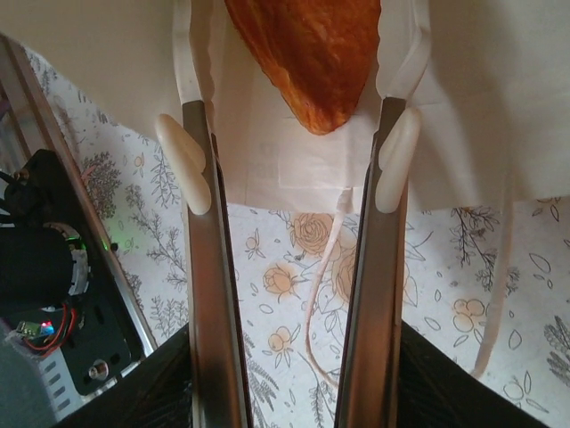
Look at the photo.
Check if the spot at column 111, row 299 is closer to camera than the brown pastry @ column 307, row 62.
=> No
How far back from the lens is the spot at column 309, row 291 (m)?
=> It's about 0.206 meters away.
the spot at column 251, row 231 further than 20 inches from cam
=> No
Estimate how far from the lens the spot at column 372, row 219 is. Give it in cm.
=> It's 7.4 centimeters away.
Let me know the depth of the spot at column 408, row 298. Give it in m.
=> That's 0.183 meters.
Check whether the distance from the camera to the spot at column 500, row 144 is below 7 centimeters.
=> No
